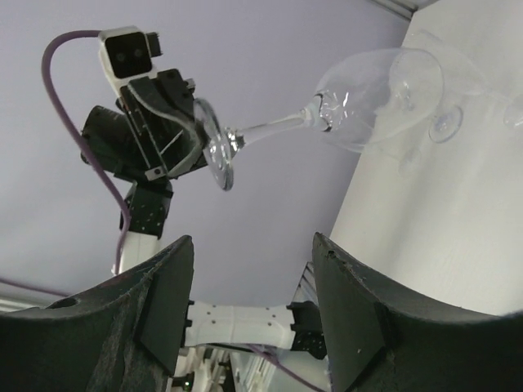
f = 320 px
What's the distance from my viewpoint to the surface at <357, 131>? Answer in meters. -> About 0.248 m
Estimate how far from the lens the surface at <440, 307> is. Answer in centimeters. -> About 7.3 cm
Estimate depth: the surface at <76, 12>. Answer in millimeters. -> About 690 mm
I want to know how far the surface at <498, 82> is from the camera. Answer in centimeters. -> About 50.1 cm
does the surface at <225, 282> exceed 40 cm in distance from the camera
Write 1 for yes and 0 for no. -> 1
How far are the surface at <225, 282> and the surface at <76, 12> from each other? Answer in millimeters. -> About 741 mm
